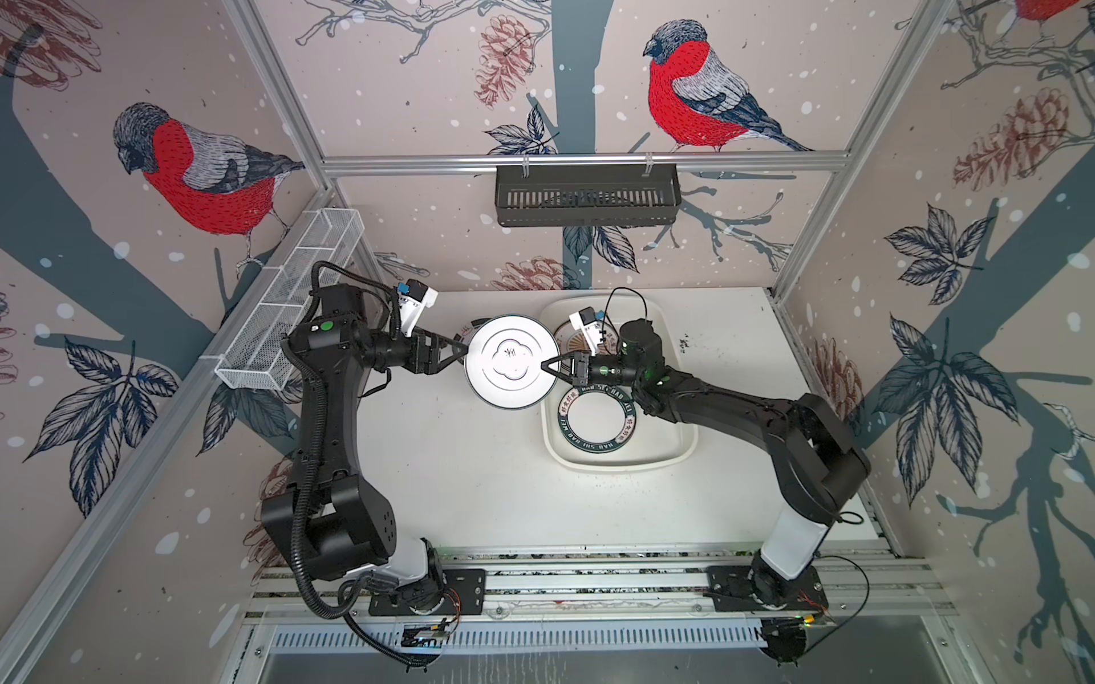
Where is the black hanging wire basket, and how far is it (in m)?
(525, 198), 0.955 m
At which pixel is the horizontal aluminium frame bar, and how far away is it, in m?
(334, 164), 0.941 m
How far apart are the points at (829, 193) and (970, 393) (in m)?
0.54
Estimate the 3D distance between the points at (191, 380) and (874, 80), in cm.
132.4
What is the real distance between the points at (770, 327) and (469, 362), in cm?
86.6
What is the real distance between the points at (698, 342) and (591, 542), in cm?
58.6
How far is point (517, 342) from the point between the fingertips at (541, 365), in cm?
6.4
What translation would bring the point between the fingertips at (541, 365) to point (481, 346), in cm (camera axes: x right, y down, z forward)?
-11.2, -3.7, -1.9
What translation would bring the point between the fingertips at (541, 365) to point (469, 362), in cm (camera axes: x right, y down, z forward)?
-13.1, -0.8, -3.5
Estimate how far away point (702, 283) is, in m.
1.26
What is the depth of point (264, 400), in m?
0.80
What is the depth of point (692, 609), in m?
0.74
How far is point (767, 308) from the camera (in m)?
1.20
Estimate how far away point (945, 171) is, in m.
0.70
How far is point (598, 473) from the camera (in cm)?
89.1
